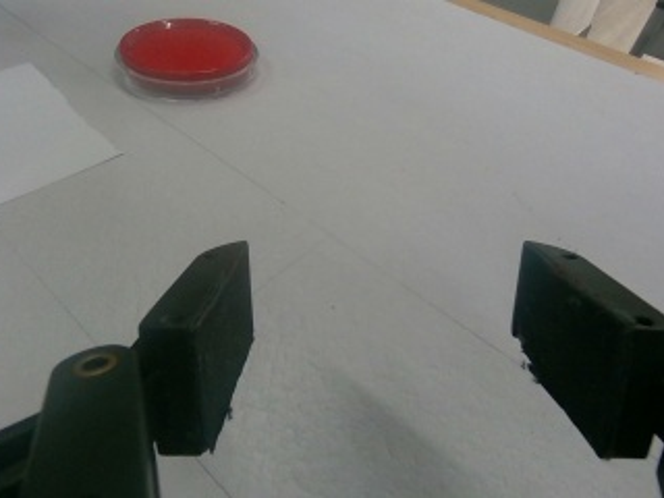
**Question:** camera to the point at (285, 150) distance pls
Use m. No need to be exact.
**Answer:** 0.23 metres

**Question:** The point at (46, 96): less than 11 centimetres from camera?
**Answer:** No

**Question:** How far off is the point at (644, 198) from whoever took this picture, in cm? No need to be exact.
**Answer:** 22 centimetres

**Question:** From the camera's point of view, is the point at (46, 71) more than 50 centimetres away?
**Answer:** No

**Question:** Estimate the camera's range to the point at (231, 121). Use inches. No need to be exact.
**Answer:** 9 inches

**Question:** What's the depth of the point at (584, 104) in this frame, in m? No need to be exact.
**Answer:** 0.29 metres

